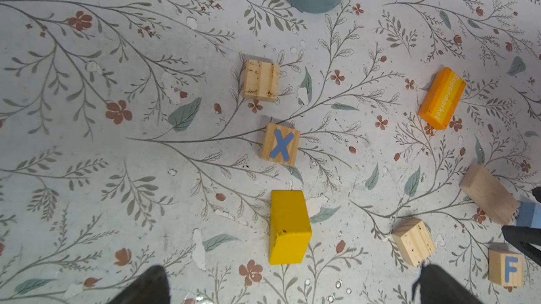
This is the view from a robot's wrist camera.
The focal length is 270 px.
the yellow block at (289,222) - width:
3.3 centimetres
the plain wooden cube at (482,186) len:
6.6 centimetres
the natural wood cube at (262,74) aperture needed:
2.9 centimetres
